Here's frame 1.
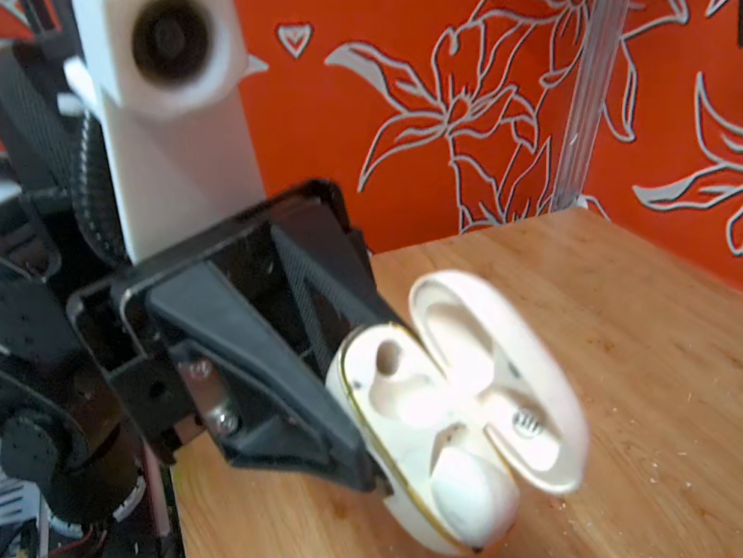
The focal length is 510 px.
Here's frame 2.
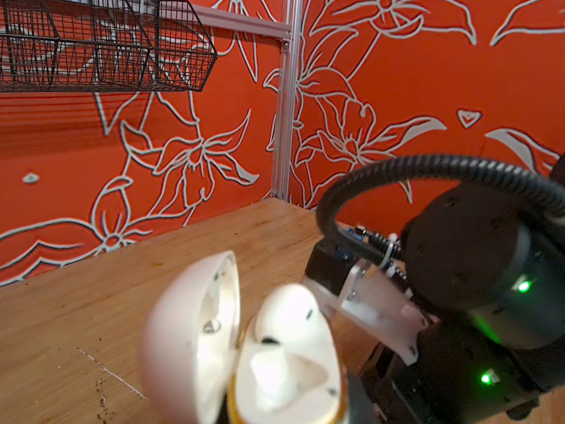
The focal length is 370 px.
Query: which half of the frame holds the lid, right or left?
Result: Left
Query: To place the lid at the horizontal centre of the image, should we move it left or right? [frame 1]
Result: Left
